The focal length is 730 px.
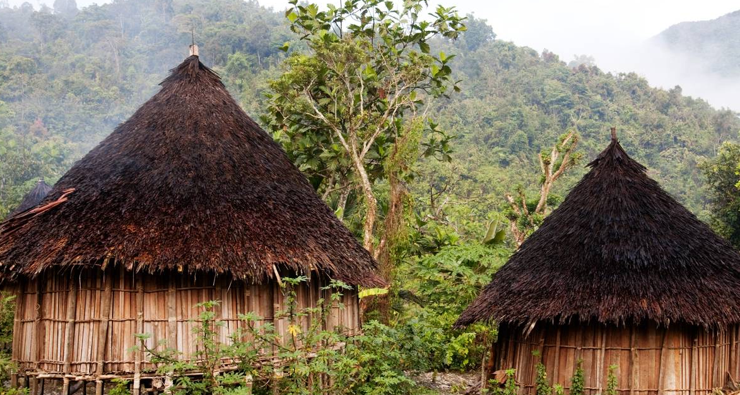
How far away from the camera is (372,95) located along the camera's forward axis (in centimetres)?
1426

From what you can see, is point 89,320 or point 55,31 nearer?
point 89,320

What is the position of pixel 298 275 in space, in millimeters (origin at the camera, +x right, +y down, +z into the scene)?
(-857, 929, 8743)

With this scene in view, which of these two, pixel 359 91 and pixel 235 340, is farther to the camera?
pixel 359 91

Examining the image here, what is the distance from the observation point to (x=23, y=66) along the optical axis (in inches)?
1478

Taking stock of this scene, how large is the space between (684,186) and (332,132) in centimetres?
1929

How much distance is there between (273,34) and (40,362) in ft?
117

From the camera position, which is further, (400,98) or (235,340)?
(400,98)

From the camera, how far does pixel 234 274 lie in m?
8.15

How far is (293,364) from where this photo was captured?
7.43 meters

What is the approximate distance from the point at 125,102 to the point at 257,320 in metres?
34.1

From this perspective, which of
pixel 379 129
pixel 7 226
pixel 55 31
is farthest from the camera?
pixel 55 31

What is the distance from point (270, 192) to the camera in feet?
30.5

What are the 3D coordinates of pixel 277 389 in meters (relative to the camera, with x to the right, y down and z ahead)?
(-0.98, 2.04, 7.79)

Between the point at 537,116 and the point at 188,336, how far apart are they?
27558 millimetres

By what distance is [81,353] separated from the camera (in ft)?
28.1

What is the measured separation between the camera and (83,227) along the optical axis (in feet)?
27.6

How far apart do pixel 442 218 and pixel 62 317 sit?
34.1 feet

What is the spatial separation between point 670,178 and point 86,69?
3113 centimetres

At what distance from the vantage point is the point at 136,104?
4109 cm

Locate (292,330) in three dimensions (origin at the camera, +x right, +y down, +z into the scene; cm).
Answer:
(-76, 131, 722)

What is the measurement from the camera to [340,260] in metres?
9.18

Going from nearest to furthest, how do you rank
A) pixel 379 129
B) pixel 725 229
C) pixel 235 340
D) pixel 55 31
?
pixel 235 340
pixel 379 129
pixel 725 229
pixel 55 31
